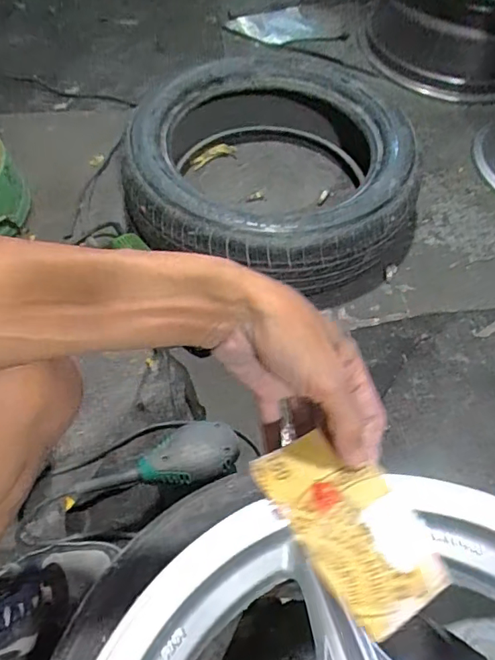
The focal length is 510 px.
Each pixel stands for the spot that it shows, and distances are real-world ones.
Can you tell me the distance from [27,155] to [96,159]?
0.643 feet

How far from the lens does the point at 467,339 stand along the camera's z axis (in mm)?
827

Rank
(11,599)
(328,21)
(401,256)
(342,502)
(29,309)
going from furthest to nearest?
(328,21)
(401,256)
(11,599)
(342,502)
(29,309)

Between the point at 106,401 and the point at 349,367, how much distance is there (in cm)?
52.1

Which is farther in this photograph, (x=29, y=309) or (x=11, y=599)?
(x=11, y=599)

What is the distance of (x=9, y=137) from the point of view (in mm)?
1147

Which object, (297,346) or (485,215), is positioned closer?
(297,346)

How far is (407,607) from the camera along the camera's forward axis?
0.889 feet

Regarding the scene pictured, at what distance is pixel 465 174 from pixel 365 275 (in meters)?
0.383

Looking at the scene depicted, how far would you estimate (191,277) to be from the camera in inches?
11.11

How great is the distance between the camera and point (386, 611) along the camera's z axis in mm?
270

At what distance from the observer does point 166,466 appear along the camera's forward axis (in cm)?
58.4

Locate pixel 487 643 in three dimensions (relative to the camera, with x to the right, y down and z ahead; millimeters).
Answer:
(197, 257, 419)

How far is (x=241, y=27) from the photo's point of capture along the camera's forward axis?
1467 millimetres

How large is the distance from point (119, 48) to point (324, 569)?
1678mm

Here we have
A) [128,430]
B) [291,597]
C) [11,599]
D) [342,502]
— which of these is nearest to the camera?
[342,502]

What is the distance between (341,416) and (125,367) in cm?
56.1

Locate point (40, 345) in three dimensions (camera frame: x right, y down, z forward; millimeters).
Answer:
(-113, 8, 279)

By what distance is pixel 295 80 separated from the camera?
96.6 centimetres

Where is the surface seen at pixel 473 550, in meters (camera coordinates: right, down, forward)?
(0.161, 0.156, 0.362)

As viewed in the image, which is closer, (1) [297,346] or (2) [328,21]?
(1) [297,346]

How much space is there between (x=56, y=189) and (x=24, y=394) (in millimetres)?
921

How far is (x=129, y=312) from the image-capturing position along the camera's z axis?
0.936ft
